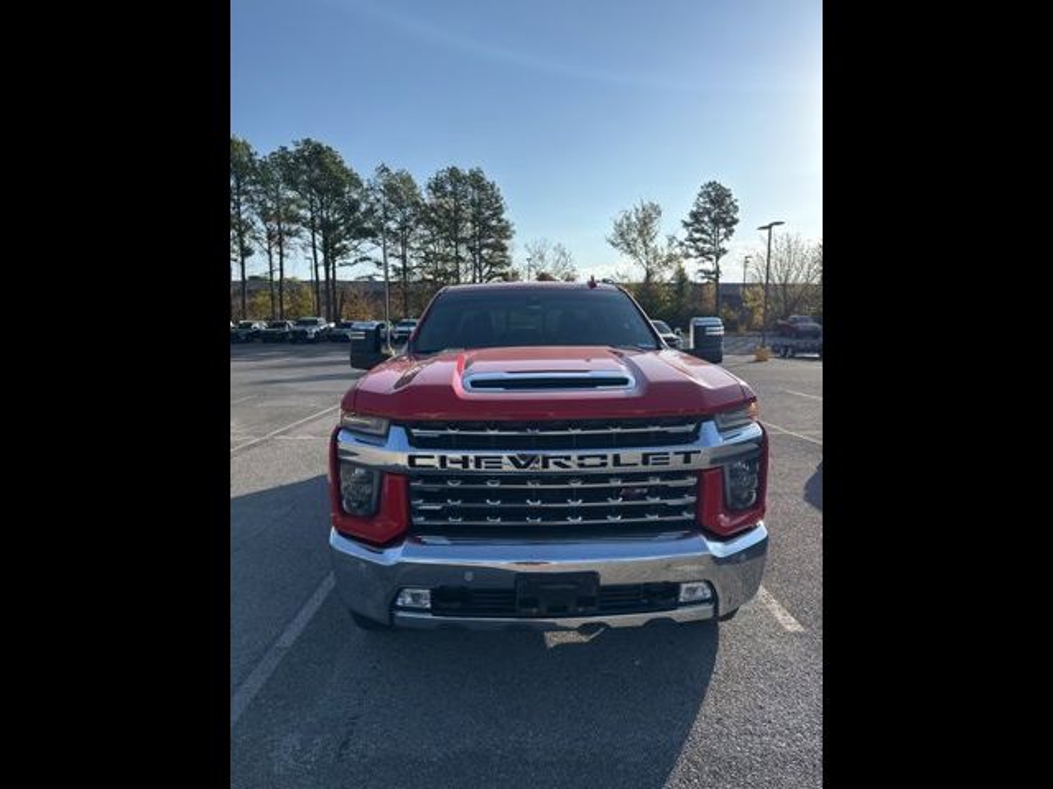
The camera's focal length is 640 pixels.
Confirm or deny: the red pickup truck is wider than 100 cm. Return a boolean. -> True
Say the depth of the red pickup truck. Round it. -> 304 cm
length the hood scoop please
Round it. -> 86 cm
